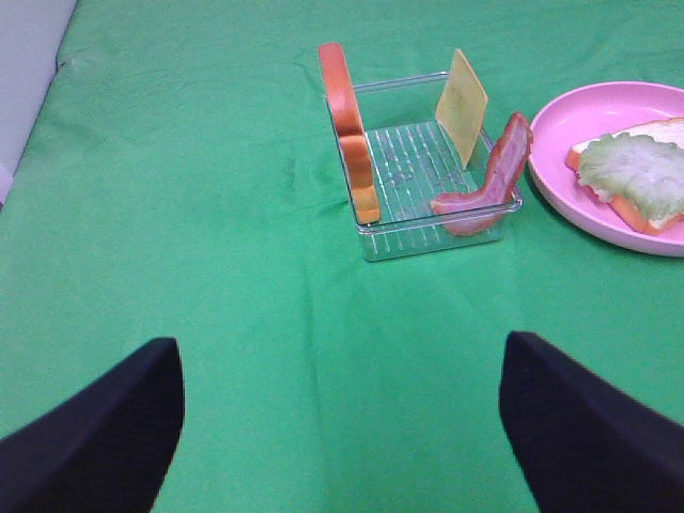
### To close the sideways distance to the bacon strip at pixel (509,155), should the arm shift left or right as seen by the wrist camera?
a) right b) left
a) right

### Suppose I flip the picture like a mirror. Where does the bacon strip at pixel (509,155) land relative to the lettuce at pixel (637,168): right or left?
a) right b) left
a) right

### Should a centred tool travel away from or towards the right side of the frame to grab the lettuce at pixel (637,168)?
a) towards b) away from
a) towards

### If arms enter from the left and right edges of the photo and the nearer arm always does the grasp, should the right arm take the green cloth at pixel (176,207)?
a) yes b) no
b) no

